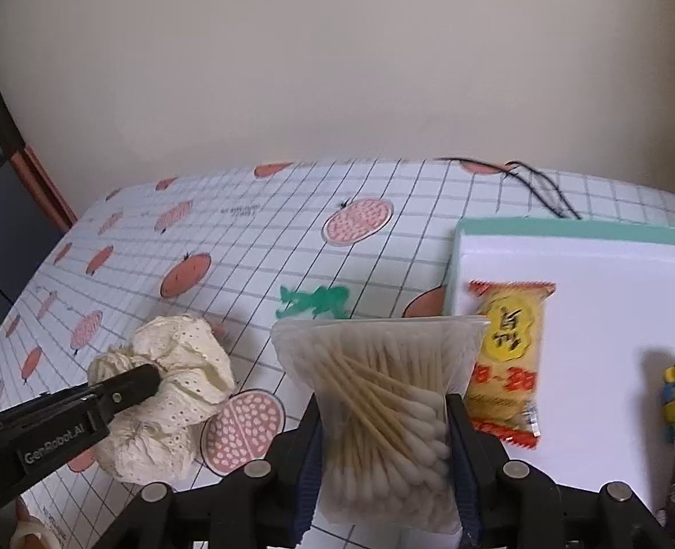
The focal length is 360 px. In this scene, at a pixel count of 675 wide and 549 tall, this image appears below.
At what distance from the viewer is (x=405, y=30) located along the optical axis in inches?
13.27

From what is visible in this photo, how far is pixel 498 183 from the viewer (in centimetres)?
31.6

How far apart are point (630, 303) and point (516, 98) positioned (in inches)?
10.72

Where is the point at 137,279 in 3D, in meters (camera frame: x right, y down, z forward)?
(-0.265, 0.001, 0.415)

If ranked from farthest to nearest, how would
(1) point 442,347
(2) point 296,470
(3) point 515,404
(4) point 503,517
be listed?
1. (3) point 515,404
2. (1) point 442,347
3. (2) point 296,470
4. (4) point 503,517

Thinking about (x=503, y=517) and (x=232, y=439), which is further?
(x=232, y=439)

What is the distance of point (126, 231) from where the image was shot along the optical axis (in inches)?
21.77

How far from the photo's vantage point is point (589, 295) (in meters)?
0.197

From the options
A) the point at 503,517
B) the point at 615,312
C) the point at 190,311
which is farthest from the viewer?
the point at 190,311

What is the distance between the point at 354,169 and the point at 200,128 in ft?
1.229

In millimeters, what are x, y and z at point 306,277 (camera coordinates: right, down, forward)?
(-27, 3, 304)

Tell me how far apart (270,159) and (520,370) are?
0.535 metres

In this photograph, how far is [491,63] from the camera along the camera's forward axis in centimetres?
32.0

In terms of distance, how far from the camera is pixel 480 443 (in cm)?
8.2

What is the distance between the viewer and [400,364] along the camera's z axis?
116 millimetres

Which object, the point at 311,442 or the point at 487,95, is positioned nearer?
the point at 311,442

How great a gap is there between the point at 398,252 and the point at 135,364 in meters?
0.215

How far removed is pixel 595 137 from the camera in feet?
1.020

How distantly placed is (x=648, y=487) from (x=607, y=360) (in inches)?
3.31

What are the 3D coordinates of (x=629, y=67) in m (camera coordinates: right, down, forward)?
(0.293, -0.234, 0.229)

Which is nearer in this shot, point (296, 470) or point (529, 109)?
point (296, 470)

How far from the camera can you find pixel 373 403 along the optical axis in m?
0.108

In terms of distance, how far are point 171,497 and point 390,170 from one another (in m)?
0.373
